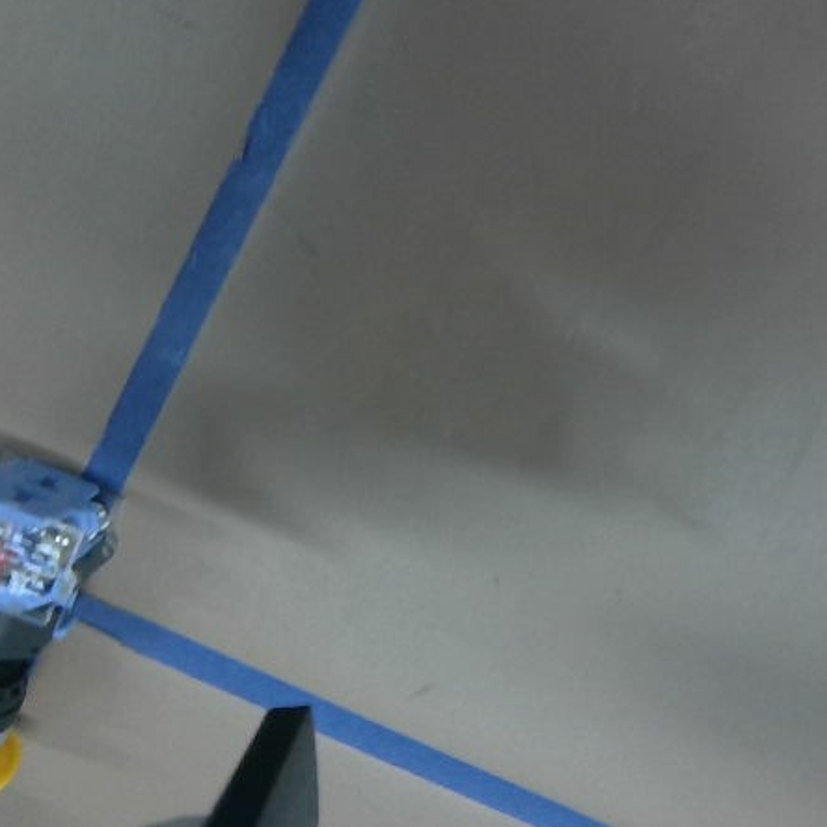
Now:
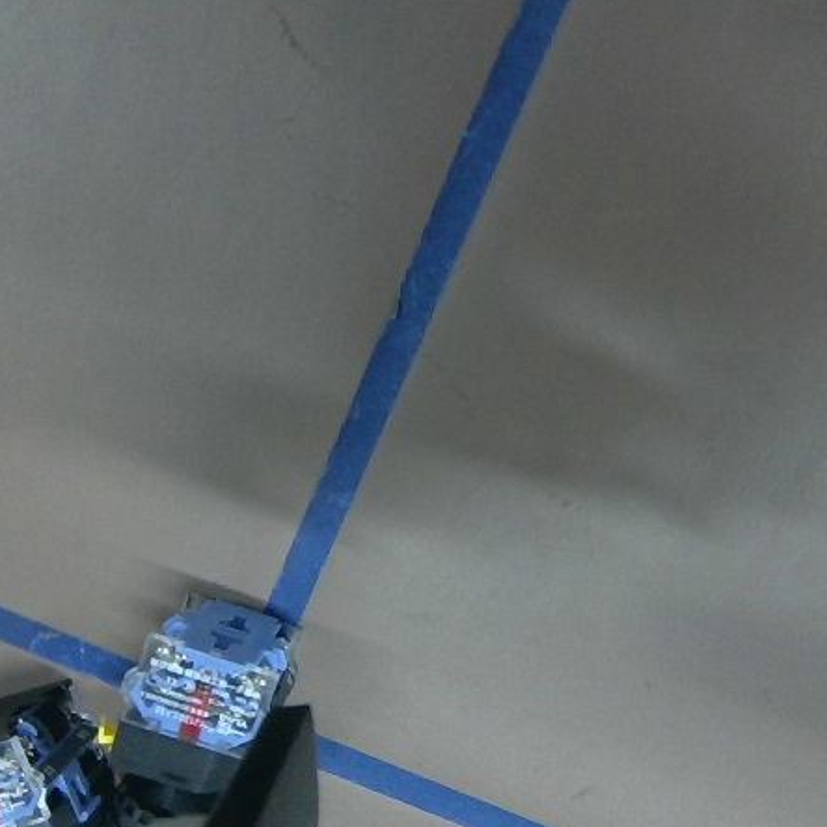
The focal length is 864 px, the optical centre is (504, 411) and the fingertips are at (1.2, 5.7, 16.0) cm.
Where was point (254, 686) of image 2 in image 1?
[54, 544]
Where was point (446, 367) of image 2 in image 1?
[295, 219]
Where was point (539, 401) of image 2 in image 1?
[395, 265]
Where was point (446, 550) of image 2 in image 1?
[287, 422]
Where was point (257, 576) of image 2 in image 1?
[77, 437]
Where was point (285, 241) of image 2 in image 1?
[122, 61]
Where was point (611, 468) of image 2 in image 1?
[469, 345]
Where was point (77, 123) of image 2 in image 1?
out of view
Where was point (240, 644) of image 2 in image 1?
[45, 501]
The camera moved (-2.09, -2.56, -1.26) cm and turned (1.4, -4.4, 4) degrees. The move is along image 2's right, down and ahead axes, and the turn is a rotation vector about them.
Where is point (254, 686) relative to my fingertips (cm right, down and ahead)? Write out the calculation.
Same point in image 1: (54, 544)
Lens distortion: small
Corrected for the turn = (54, 544) rotated by (-1.4, 4.4, -4) degrees = (144, 588)
Shift in x = 144 - 254 = -110 px
Pixels from centre = 144 - 504 = -360 px
Depth = (focal length · move right - pixels from centre · move ahead) / shift = (864 · (-2.09) - (-360) · (-1.26)) / (-110) = (-1805.76 - 453.6) / (-110) = -2259.36 / (-110) = 20.5 cm
Right of the camera = (x - centre x) · depth / focal length = (254 - 504) · 20.5 / 864 = -5.9 cm
Down from the camera = (y - centre y) · depth / focal length = (686 - 411) · 20.5 / 864 = 6.5 cm
From the fingertips = (right, down, depth) - fingertips = (-5.9, 6.5, 20.5) - (1.2, 5.7, 16.0) = (-7.1, 0.8, 4.5) cm
Between the fingers? no
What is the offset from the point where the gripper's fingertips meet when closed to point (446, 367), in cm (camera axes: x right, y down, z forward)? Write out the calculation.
Same point in image 1: (295, 219)
Lens distortion: small
Corrected for the turn = (295, 219) rotated by (-1.4, 4.4, -4) degrees = (353, 256)
Shift in y = 256 - 367 = -111 px
Pixels from centre = 256 - 411 = -155 px
Depth = (focal length · move down - pixels from centre · move ahead) / shift = (864 · (-2.56) - (-155) · (-1.26)) / (-111) = (-2211.84 - 195.3) / (-111) = -2407.14 / (-111) = 21.7 cm
Right of the camera = (x - centre x) · depth / focal length = (446 - 504) · 21.7 / 864 = -1.5 cm
Down from the camera = (y - centre y) · depth / focal length = (367 - 411) · 21.7 / 864 = -1.1 cm
From the fingertips = (right, down, depth) - fingertips = (-1.5, -1.1, 21.7) - (1.2, 5.7, 16.0) = (-2.7, -6.8, 5.7) cm
Between the fingers? no
